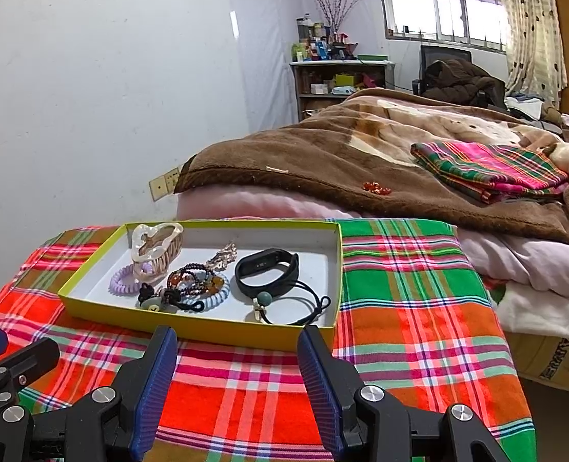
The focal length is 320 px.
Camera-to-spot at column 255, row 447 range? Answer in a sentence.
The picture puts the spot at column 255, row 447 at a depth of 6.7 inches.
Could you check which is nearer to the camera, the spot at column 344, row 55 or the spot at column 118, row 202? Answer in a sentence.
Between the spot at column 118, row 202 and the spot at column 344, row 55, the nearer to the camera turns out to be the spot at column 118, row 202.
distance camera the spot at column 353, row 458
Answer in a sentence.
The distance between the lens and the spot at column 353, row 458 is 2.5 inches.
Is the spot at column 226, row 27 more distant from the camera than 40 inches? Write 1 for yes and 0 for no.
1
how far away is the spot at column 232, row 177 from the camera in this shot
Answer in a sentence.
The depth of the spot at column 232, row 177 is 21.8 inches.
